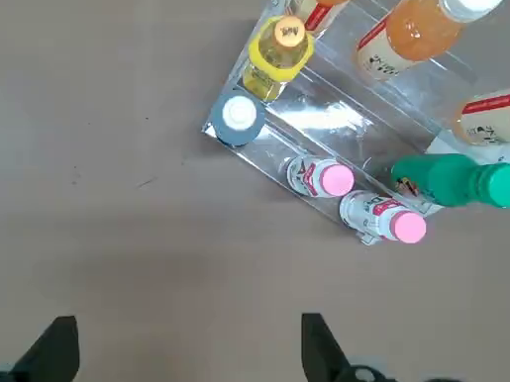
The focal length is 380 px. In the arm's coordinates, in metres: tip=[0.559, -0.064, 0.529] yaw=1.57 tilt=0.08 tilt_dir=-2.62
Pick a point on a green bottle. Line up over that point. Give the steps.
Green bottle: at (449, 180)
Spot straight below the gripper: (222, 199)
Offset right in the image: about 0.265 m
Offset up in the image: about 0.041 m
Image right, in the arm's axes = (cos(yaw), sin(yaw)) = (cos(1.57), sin(1.57)) = (0.001, 1.000)
Image up, in the arm's axes = (-sin(yaw), cos(yaw)) = (-1.000, 0.001)
Move = offset right * image right + offset up * image up = 0.265 * (0.001, 1.000) + 0.041 * (-1.000, 0.001) = (-0.041, 0.265) m
New position = tip + move = (0.559, -0.064) + (-0.041, 0.265) = (0.518, 0.201) m
Distance to move = sqrt((-0.041)^2 + 0.265^2) = 0.268 m
Lined up before moving (within 0.02 m)? 0.268 >= 0.02, so no
